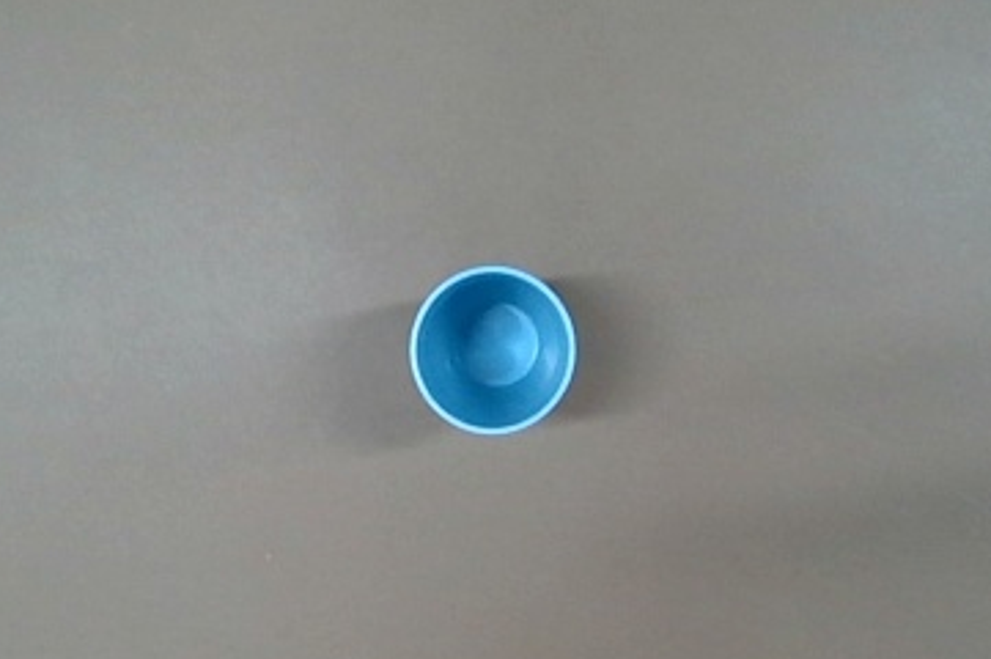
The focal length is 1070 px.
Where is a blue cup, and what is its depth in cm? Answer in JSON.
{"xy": [492, 333], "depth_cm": 57.3}
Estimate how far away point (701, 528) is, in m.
0.613
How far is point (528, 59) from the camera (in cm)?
57.4
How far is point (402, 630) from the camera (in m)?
0.624
